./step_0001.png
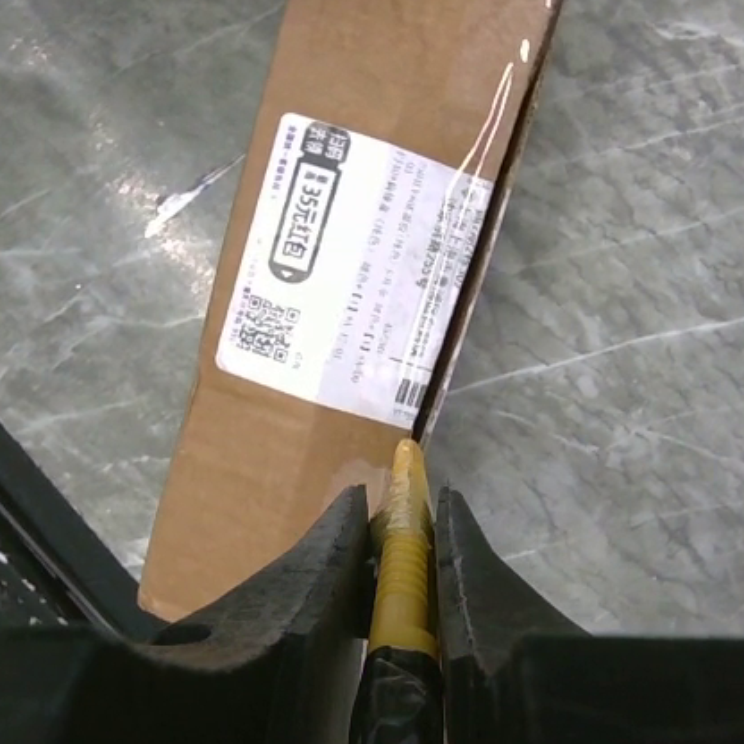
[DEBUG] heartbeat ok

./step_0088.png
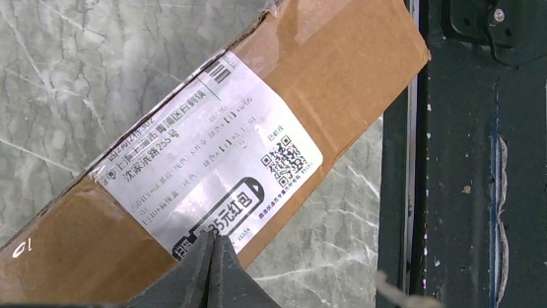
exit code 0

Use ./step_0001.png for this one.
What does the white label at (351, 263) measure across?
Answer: That'd be about 6.1 centimetres.
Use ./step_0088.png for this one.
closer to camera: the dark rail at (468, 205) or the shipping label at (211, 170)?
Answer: The shipping label, I think.
